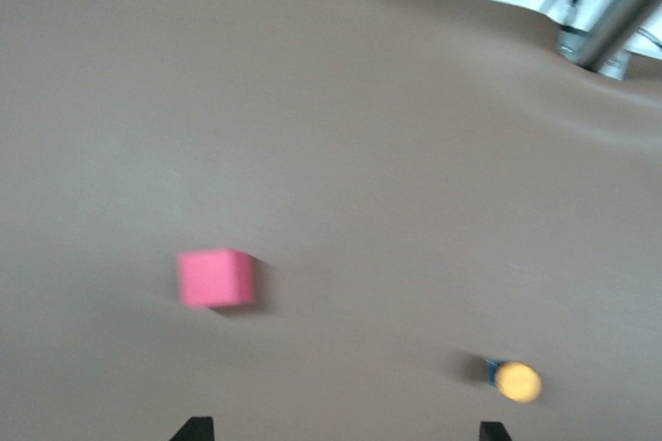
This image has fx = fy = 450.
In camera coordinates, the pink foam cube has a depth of 49.4 centimetres.
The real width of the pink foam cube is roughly 8.1 centimetres.
